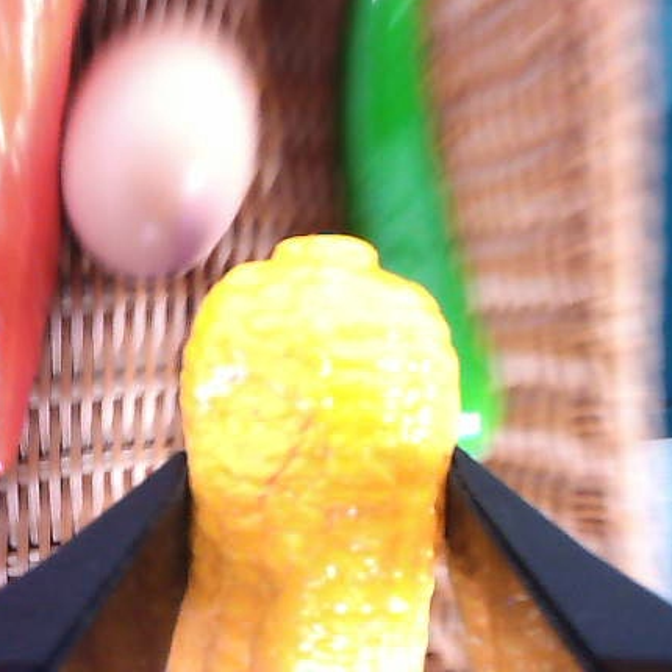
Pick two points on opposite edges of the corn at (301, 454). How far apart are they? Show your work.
Real size: about 3.8 cm
Edges: (186, 449), (449, 462)
Size in the image = sqrt((449 - 186)^2 + (462 - 449)^2) = 263 px
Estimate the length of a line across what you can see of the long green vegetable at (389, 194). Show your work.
Real size: about 2.5 cm
Edges: (349, 200), (443, 186)
Size in the image = sqrt((443 - 349)^2 + (200 - 186)^2) = 95 px
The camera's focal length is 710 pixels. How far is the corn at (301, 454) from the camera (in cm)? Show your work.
Depth = focal length * real size / size in the image = 710 * 3.8 / 263 = 10.3 cm
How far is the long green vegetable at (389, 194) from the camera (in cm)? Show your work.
Depth = focal length * real size / size in the image = 710 * 2.5 / 95 = 18.7 cm
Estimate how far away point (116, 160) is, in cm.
15.4
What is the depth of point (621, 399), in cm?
17.2
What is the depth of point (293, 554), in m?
0.10
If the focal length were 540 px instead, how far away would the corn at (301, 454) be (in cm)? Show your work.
Depth = focal length * real size / size in the image = 540 * 3.8 / 263 = 7.8 cm
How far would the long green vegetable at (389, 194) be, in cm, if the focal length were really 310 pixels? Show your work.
Depth = focal length * real size / size in the image = 310 * 2.5 / 95 = 8.2 cm
